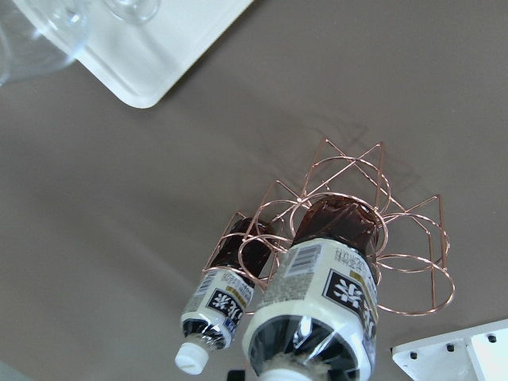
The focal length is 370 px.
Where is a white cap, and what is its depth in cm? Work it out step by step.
Position in the image: (193, 364)
Opposite edges: (178, 352), (204, 365)
Apparent size = √((204 - 178)² + (365 - 352)²) = 29 px
Actual size ≈ 2.9 cm
Depth = focal length · actual size / apparent size = 370 · 2.9 / 29 = 37.0 cm
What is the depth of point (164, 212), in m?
0.529
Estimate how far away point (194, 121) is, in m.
0.430
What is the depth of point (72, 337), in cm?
82.8
